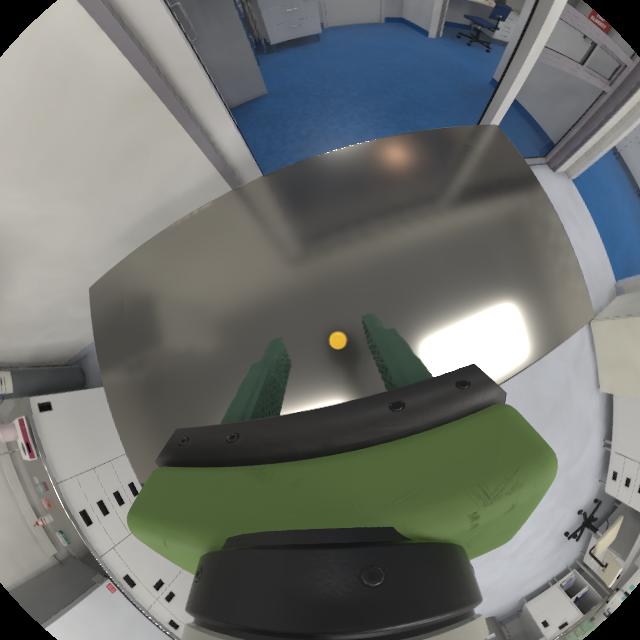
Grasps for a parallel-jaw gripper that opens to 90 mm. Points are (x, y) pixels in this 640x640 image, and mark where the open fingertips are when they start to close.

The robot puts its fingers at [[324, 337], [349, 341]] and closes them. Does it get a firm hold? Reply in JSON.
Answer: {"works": true}

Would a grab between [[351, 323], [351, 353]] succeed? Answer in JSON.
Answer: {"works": false, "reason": "misses"}

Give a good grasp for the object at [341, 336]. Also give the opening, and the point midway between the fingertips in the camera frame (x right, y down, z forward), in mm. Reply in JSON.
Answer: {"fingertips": [[337, 325], [337, 353]], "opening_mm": 49, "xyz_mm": [30, 34, 438]}

